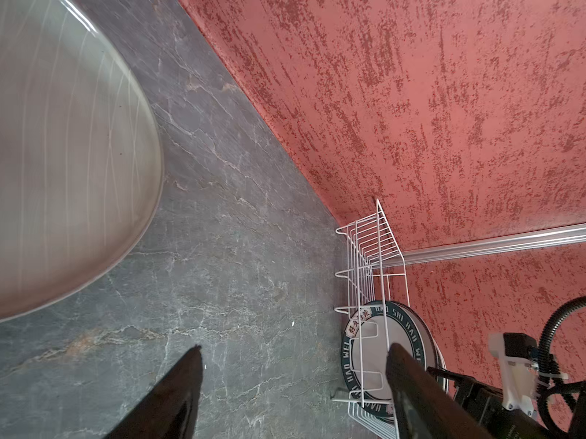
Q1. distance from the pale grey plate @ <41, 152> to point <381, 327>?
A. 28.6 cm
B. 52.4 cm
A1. B

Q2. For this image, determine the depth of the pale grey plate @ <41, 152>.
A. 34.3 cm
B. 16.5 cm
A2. B

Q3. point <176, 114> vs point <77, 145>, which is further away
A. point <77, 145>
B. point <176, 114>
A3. B

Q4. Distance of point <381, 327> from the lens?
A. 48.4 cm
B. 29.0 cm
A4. A

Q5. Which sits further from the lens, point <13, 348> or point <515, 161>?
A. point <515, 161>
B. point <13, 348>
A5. A

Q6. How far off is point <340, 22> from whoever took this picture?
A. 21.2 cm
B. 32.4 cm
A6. B

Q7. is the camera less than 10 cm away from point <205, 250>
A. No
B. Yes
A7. A

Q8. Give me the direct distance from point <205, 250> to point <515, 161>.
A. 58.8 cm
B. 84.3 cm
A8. A

